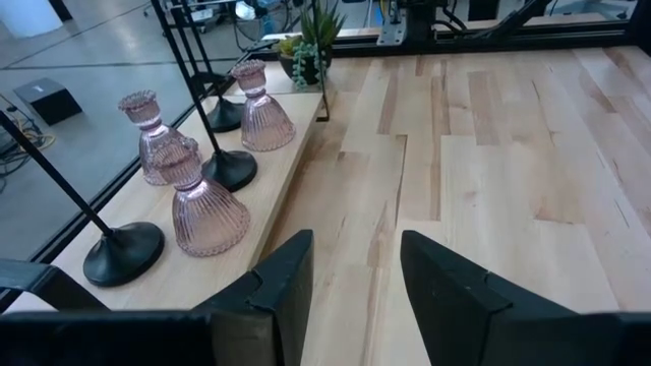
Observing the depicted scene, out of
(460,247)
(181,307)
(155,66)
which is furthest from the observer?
(155,66)

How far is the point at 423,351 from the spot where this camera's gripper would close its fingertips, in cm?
18.5

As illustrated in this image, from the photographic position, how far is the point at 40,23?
3914 mm

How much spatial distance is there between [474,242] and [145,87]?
129.95 inches

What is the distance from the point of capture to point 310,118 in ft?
1.444

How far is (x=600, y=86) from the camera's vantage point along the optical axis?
477mm

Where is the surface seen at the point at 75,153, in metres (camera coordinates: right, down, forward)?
(-1.770, -0.232, 2.283)

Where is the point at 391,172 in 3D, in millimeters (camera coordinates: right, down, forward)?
(77, -17, 404)

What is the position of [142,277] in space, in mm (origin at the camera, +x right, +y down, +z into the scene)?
(-159, 78, 279)

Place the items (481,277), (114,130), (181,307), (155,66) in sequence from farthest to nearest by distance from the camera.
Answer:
(155,66), (114,130), (181,307), (481,277)

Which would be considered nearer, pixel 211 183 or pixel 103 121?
pixel 211 183

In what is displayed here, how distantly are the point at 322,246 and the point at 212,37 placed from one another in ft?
12.468

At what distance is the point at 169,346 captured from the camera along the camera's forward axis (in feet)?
0.119

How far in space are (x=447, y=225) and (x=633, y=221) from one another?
6.61 inches

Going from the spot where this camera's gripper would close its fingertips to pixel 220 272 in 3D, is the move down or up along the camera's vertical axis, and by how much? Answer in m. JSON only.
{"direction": "down", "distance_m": 0.053}

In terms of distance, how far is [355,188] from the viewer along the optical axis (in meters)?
0.391

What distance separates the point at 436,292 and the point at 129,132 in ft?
9.091

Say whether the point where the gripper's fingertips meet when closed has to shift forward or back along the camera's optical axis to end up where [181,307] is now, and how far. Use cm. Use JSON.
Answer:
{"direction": "forward", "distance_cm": 14.3}

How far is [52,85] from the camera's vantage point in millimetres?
2729

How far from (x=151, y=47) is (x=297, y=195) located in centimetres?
401.1

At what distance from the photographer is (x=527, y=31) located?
62.7 centimetres

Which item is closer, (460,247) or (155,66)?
(460,247)

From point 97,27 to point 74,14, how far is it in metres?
0.435

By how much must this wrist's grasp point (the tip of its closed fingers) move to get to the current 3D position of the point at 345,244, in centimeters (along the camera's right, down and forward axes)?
(0.7, 4.0, 22.3)

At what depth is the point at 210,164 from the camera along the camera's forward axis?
0.361 meters

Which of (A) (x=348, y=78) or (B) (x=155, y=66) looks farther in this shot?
(B) (x=155, y=66)

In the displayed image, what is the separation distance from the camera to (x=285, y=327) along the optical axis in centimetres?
6.7
